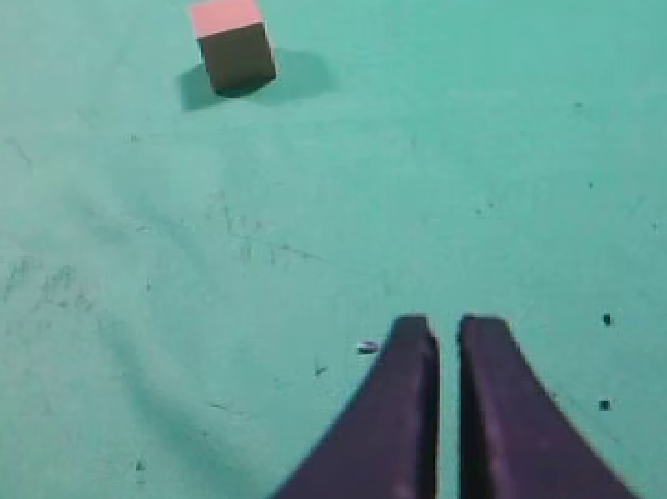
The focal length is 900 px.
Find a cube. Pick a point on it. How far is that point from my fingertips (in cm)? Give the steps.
Where the fingertips would meet: pixel (441, 316), depth ≈ 12.1 cm
Cube: pixel (227, 23), depth ≈ 41.0 cm
Ahead = object depth − fingertip depth = 41.0 − 12.1 = 28.9 cm
Right of the fingertips ≈ -10.0 cm
Down from the fingertips ≈ -7.3 cm
Total distance = √(ahead² + right² + down²) = √(28.9² + (-10.0)² + (-7.3)²) = 31.4 cm
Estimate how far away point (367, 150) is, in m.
0.374
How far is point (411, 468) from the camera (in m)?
0.079
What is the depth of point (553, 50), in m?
0.419
